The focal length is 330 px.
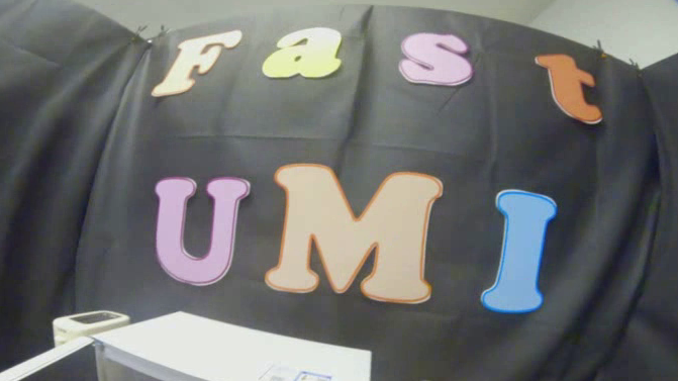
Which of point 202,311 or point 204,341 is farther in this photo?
point 202,311

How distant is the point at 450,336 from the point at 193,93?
1.119 meters

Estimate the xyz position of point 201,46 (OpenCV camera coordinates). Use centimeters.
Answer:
(-50.7, -67.3, 108.1)

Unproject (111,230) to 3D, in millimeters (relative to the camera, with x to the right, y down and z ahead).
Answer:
(-711, 101, 835)

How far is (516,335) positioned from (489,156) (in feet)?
1.663

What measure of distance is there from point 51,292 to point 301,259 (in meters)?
0.855

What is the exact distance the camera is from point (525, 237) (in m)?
0.693

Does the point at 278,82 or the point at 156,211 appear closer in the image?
the point at 156,211

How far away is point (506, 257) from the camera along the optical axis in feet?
2.251

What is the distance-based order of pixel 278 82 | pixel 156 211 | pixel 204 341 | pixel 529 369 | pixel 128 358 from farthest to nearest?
pixel 278 82 > pixel 156 211 > pixel 529 369 > pixel 204 341 > pixel 128 358

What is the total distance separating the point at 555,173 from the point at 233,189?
2.754ft

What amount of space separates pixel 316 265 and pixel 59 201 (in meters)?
0.885

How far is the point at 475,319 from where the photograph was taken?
2.131 ft

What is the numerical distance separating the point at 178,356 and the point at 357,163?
2.048ft

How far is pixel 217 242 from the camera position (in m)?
0.768

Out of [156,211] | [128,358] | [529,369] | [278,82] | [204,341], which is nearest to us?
[128,358]

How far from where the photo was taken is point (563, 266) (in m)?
0.662

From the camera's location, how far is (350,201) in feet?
2.555

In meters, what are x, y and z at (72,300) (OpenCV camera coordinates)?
(-0.903, 0.353, 0.760)

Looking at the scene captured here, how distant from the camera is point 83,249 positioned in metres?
0.833

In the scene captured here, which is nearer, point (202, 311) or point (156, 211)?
point (202, 311)

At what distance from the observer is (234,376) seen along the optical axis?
0.334 metres

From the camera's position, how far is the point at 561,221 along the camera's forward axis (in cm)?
69.1
